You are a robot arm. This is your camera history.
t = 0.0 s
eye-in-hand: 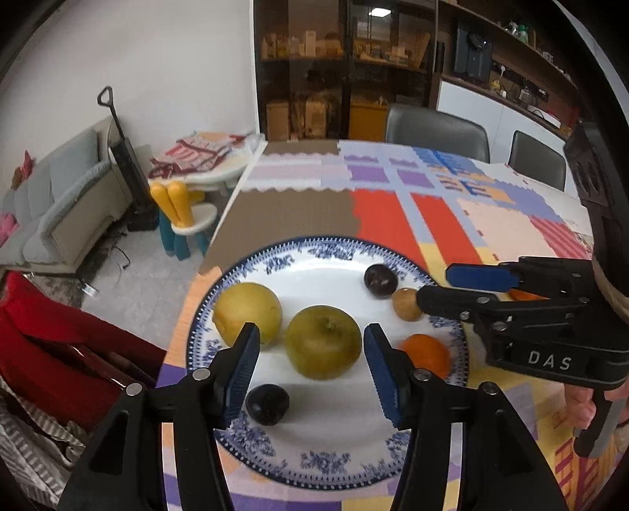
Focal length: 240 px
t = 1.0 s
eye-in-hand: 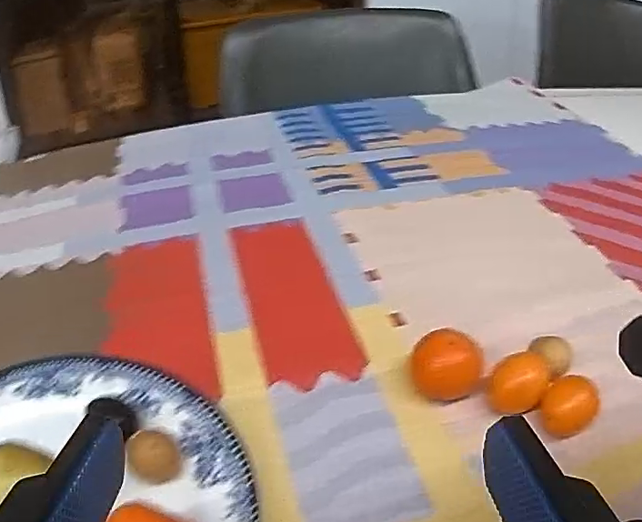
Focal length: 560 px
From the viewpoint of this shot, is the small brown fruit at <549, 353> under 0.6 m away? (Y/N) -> Y
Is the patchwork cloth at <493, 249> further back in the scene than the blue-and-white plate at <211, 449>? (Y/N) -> Y
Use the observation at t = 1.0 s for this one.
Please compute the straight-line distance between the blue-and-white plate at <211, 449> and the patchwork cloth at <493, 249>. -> 0.266 m
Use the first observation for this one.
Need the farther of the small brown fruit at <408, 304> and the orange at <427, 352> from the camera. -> the small brown fruit
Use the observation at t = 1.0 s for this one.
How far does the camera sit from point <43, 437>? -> 0.270 m
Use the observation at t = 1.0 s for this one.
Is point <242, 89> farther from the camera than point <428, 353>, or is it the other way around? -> point <242, 89>
